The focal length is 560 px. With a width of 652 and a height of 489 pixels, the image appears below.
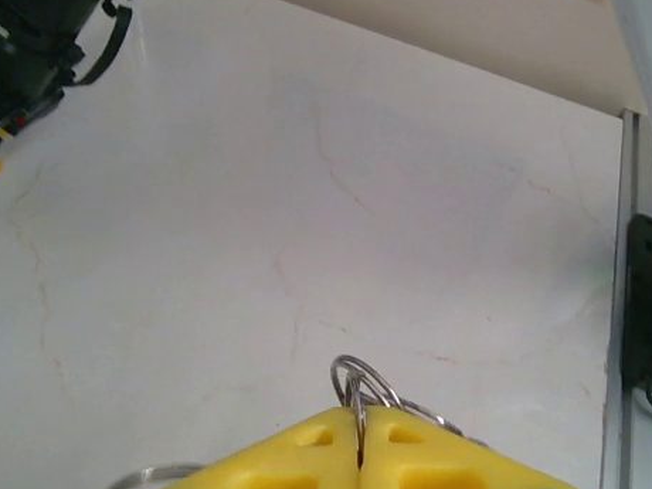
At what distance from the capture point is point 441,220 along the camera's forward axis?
1.633 ft

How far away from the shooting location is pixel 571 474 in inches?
13.96

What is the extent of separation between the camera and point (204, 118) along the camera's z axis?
0.551 meters

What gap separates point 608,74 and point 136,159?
0.553 m

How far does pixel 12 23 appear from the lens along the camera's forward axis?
320mm

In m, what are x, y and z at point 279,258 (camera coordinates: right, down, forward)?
(-0.036, 0.011, 0.446)

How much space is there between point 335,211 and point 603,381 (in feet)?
0.825

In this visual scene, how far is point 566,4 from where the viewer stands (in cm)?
62.7

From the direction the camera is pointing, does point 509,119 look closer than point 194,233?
No

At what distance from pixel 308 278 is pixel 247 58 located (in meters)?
0.317

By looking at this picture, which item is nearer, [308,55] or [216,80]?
[216,80]

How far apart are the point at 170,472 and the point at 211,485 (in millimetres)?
291

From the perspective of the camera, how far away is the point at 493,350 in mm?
412

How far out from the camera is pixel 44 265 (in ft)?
1.356

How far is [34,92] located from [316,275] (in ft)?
0.752

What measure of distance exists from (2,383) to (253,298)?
16.6cm

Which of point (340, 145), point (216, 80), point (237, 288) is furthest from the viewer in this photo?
point (216, 80)

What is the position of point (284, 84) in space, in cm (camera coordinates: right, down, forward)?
(-4.6, -17.6, 61.0)

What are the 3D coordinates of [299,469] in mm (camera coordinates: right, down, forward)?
(-3, 29, 73)

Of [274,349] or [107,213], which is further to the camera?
[107,213]

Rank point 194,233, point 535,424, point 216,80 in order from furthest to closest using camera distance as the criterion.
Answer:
point 216,80, point 194,233, point 535,424

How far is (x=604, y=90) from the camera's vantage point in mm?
671

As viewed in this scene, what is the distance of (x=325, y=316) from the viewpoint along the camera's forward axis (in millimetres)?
415
